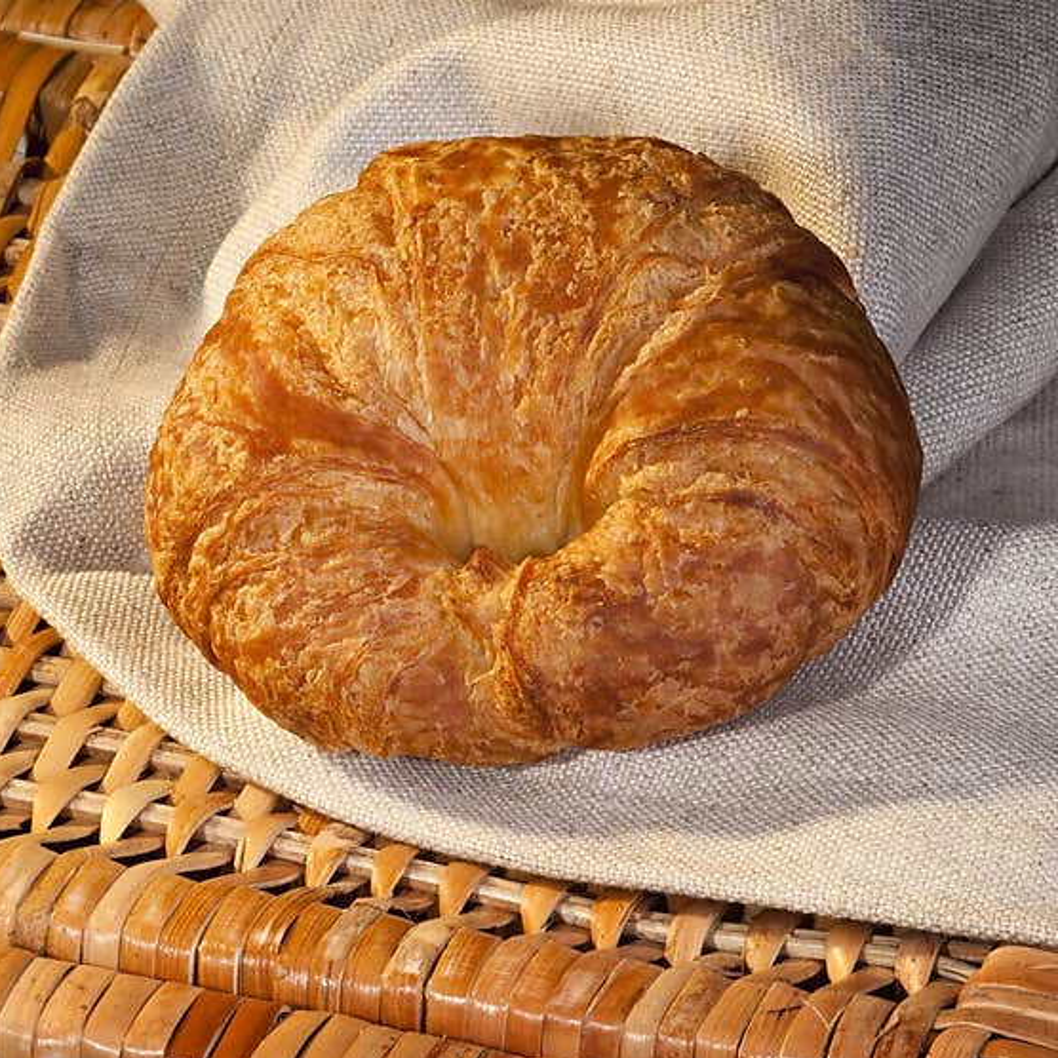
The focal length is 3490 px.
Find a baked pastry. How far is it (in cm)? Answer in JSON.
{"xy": [529, 457], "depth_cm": 58.7}
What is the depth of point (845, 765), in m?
0.597
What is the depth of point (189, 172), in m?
0.726
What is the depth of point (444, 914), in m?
0.602
